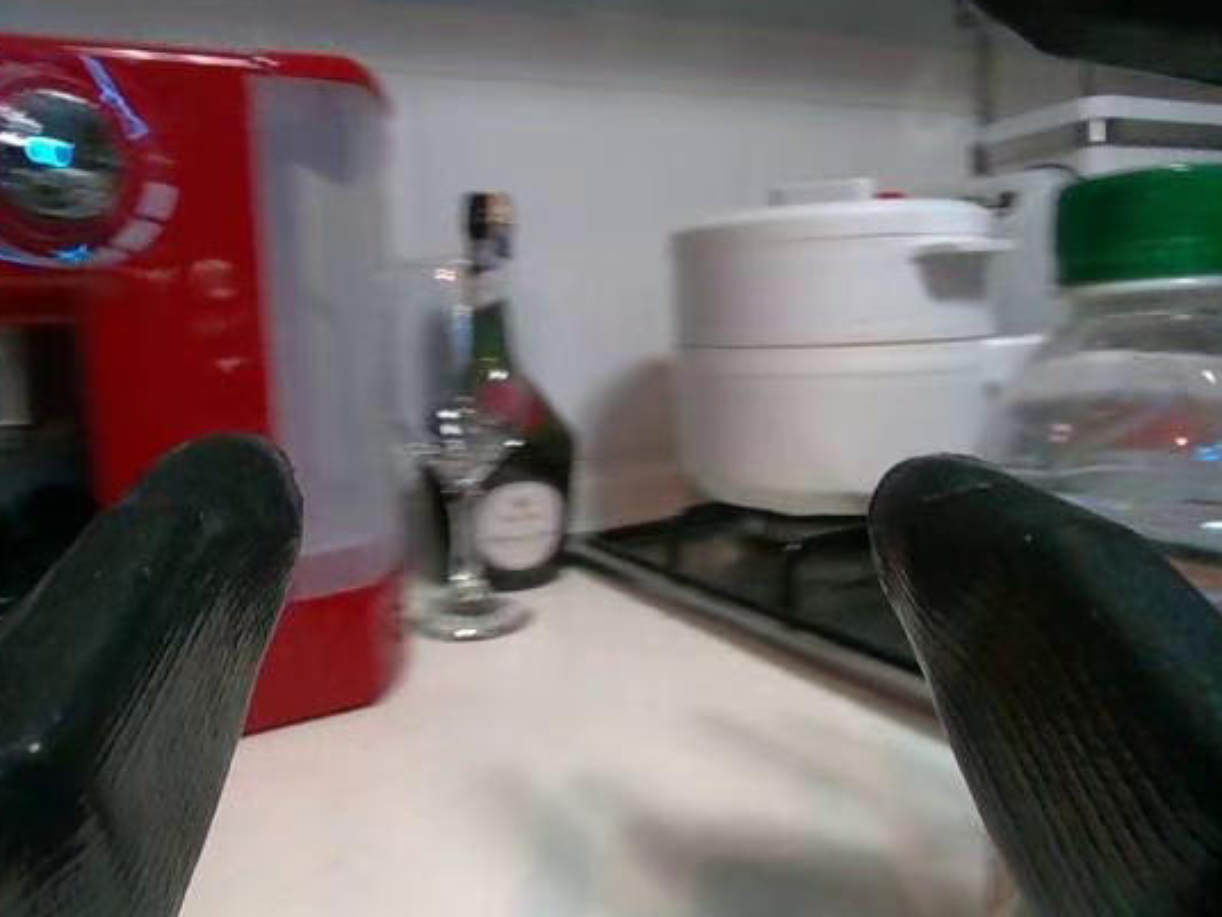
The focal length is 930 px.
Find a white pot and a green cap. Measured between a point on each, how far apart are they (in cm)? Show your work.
White pot: pixel (833, 377), depth ≈ 49.8 cm
Green cap: pixel (1152, 220), depth ≈ 15.3 cm
Offset across the image ≈ 6.9 cm
Depth offset = 49.8 − 15.3 = 34.5 cm
Distance = √(offset across the image² + depth offset²) = √(6.9² + 34.5²) = 35.2 cm
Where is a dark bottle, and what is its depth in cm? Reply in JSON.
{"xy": [509, 452], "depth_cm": 54.1}
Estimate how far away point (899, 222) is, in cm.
49.1
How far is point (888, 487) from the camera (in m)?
0.10
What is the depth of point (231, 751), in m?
0.08
